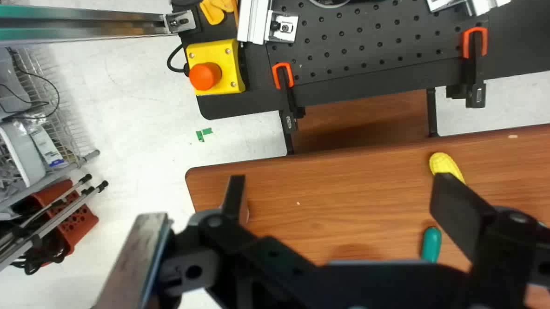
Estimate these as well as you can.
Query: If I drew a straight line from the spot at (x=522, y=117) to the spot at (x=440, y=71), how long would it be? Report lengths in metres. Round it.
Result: Approximately 0.96 metres.
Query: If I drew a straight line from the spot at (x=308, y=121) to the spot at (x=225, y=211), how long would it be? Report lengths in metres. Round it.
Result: Approximately 1.19 metres.
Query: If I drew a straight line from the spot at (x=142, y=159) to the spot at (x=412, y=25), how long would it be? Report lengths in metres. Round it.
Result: Approximately 1.39 metres.
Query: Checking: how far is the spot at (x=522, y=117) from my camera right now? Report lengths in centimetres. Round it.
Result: Approximately 121 centimetres.
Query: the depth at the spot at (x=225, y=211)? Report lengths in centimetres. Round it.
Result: Approximately 12 centimetres.
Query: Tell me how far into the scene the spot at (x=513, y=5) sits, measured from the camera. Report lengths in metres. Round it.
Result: Approximately 0.45 metres.
